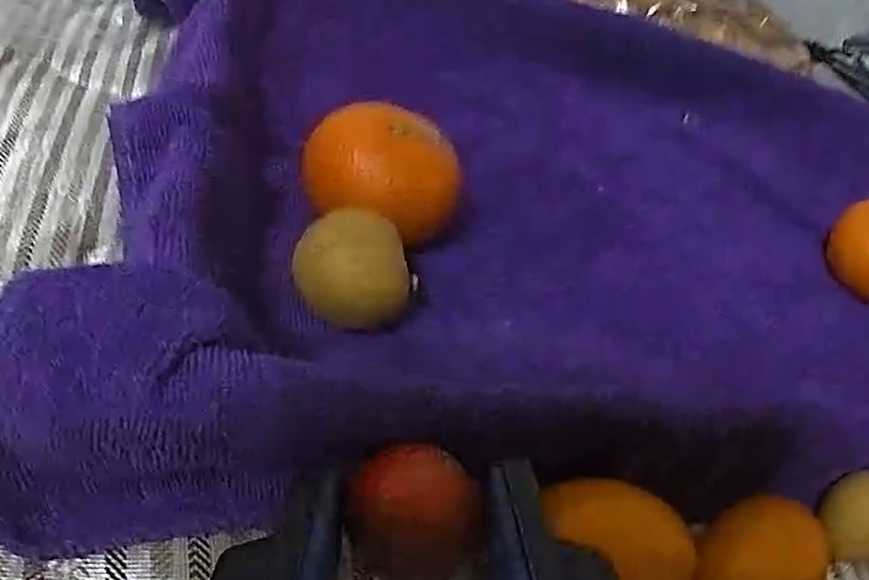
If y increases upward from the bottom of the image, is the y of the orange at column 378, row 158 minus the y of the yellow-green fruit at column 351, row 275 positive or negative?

Positive.

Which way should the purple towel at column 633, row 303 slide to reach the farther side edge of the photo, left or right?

Left.

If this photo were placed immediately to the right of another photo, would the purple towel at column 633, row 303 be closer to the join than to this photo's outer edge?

No.

